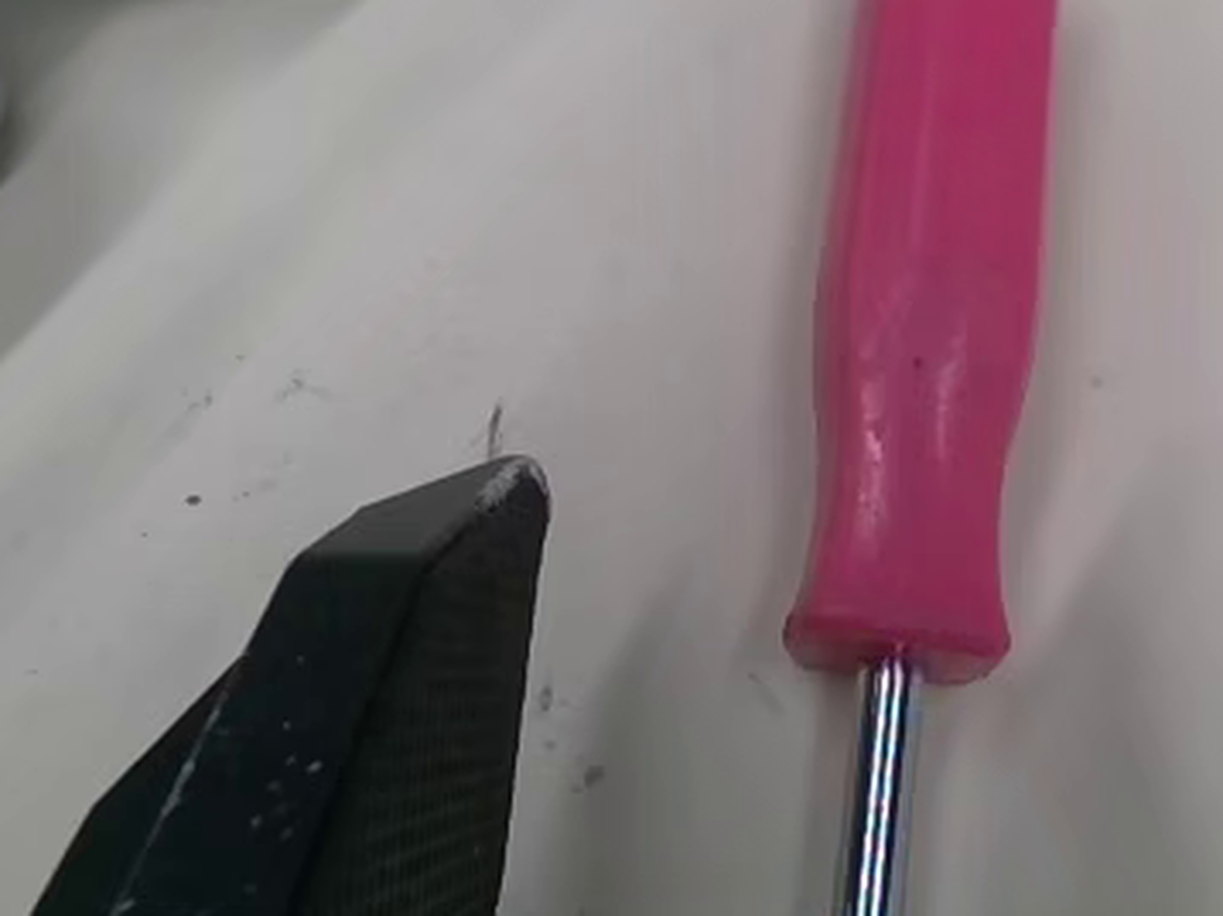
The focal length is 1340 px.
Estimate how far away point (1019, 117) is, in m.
0.122
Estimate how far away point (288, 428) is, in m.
0.126
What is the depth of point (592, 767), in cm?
11.7
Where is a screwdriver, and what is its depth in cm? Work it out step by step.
Pixel: (934, 247)
Edge pixels: (816, 523), (1000, 538)
Apparent size = √((1000 - 816)² + (538 - 523)²) = 185 px
Actual size ≈ 1.6 cm
Depth = focal length · actual size / apparent size = 1340 · 1.6 / 185 = 11.6 cm
